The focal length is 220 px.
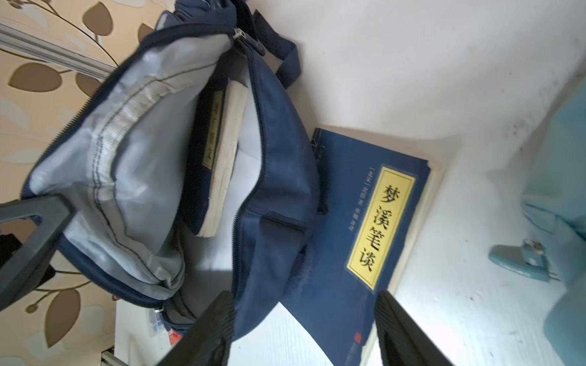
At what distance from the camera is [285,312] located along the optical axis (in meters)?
0.26

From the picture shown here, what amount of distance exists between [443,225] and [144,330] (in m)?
0.58

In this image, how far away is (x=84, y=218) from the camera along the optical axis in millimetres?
171

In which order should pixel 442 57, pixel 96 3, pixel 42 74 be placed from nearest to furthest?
pixel 442 57 < pixel 96 3 < pixel 42 74

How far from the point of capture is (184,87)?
0.650 ft

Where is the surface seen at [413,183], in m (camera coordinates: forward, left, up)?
(0.175, -0.097, 0.000)

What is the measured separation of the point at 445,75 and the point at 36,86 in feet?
2.94

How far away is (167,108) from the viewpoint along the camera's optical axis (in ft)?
0.65

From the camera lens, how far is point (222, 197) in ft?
1.01

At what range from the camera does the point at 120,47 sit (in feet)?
2.03

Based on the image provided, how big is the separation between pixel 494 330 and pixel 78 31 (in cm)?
90.8

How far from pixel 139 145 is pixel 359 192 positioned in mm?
189

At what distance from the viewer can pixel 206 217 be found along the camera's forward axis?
0.31m

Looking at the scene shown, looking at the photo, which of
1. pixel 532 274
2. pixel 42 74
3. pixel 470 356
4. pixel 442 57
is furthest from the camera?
pixel 42 74

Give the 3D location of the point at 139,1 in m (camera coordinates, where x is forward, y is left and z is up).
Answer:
(0.500, 0.340, 0.377)

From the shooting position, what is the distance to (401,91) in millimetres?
199

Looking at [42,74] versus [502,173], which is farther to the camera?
[42,74]

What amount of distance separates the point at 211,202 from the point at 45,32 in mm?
670

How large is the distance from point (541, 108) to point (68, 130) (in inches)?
12.71

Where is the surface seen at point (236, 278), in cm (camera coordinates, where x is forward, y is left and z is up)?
(19.3, 4.7, -7.5)

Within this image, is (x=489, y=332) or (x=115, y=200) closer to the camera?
(x=489, y=332)

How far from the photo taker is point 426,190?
17.2 centimetres

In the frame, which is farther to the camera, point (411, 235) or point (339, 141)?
point (339, 141)
